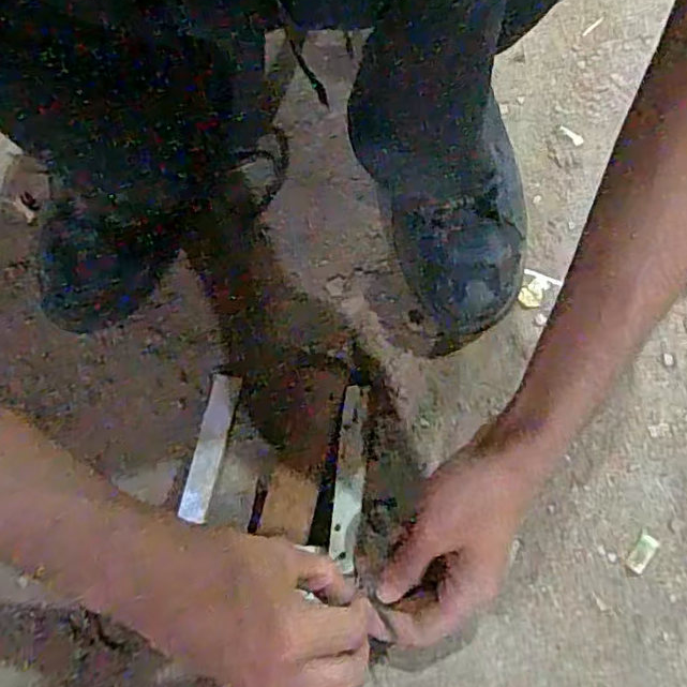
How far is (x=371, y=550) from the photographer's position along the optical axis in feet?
1.436

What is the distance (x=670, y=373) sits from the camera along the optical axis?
18.80 inches

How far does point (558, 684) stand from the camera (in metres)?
0.442

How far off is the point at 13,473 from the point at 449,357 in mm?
333

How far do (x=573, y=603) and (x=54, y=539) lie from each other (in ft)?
1.171

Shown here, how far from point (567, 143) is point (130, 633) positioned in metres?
0.492

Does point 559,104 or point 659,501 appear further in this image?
point 559,104

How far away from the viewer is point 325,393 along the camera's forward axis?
1.619 feet

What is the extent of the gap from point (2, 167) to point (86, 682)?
15.98 inches

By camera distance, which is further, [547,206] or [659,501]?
[547,206]

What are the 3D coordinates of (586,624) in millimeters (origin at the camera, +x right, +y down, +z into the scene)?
(160, 174, 448)

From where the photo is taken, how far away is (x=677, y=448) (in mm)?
466

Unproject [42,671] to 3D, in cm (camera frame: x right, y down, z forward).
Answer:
(-19.3, 20.4, 47.3)

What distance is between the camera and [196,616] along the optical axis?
0.467 metres

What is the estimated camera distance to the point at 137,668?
1.531 feet

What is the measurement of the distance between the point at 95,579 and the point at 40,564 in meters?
0.042

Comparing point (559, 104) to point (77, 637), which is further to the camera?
point (559, 104)

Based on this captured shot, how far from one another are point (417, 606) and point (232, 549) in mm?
132

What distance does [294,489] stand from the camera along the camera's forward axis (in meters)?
0.474

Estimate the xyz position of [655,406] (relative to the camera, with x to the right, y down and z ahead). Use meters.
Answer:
(0.230, 0.040, 0.474)

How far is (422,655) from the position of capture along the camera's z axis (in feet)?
1.478
